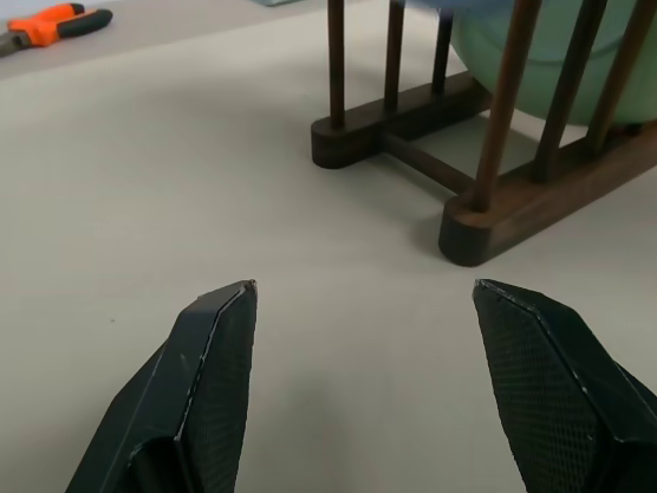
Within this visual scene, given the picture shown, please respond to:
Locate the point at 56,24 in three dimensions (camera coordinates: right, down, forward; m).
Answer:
(-0.254, -0.208, 0.431)

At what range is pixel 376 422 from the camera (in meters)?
0.125

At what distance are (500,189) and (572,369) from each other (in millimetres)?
148

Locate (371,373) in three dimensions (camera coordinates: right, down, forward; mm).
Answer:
(13, 38, 140)

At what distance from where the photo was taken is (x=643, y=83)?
0.671 ft

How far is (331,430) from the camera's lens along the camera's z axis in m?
0.124

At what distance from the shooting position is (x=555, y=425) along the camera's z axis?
70 mm

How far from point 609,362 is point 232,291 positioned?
64 millimetres

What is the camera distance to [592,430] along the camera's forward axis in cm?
6.1

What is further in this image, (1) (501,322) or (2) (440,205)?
(2) (440,205)

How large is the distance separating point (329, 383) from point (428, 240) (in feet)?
0.300

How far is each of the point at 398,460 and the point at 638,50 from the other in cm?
18.7

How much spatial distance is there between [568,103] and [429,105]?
0.099 m

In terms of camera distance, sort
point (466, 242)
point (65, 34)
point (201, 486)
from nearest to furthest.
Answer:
point (201, 486) < point (466, 242) < point (65, 34)

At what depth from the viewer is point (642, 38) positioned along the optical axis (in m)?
0.186

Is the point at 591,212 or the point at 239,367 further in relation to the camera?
the point at 591,212

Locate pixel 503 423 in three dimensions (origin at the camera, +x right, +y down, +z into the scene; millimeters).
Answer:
(34, 35, 91)

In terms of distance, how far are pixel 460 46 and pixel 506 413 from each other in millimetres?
216

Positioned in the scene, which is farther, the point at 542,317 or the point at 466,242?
the point at 466,242

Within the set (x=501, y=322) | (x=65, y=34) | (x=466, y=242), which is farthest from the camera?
(x=65, y=34)

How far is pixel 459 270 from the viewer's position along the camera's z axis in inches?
7.50

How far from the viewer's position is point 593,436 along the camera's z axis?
6.1 centimetres

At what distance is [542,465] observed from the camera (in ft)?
0.242
